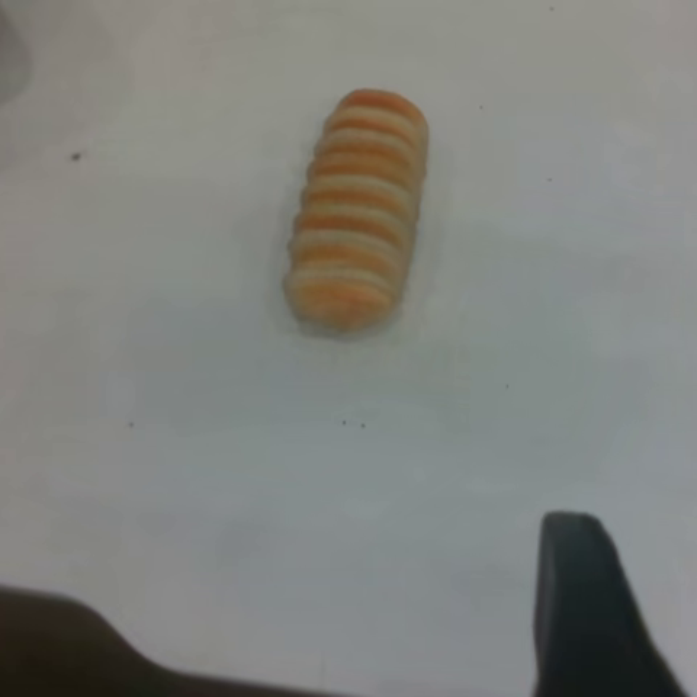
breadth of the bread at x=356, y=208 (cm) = 6.4
